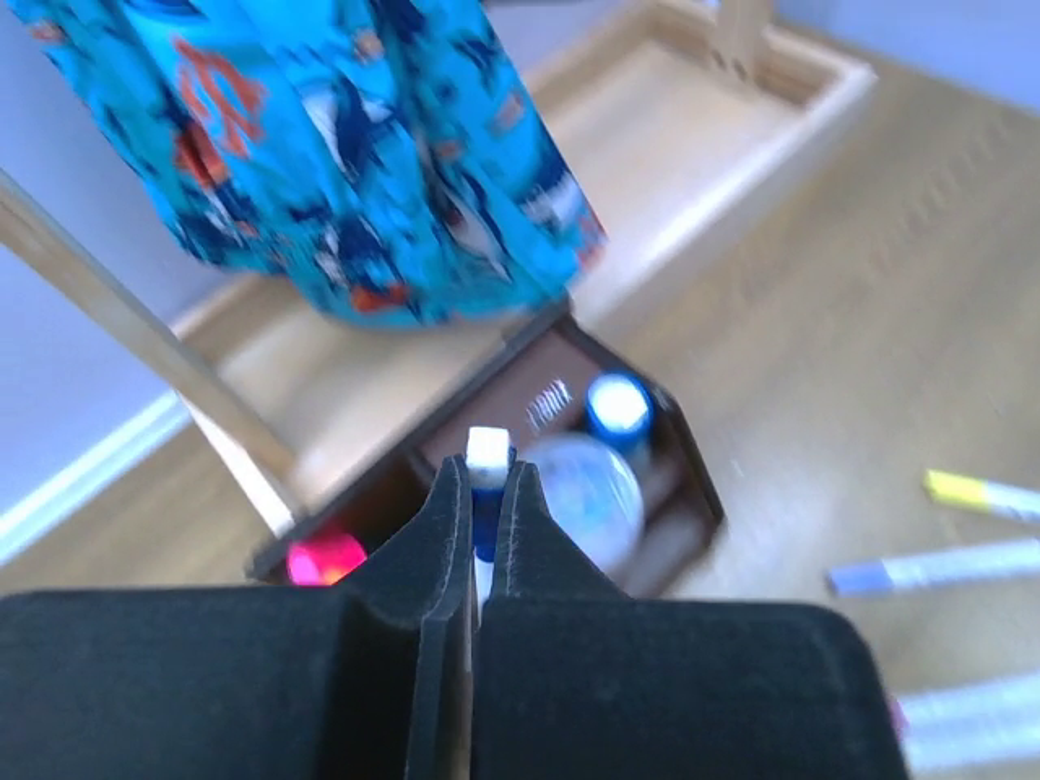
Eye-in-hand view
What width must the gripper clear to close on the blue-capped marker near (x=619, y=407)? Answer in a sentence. Measured across, the blue-capped marker near (x=619, y=407) comes to 0.028 m.
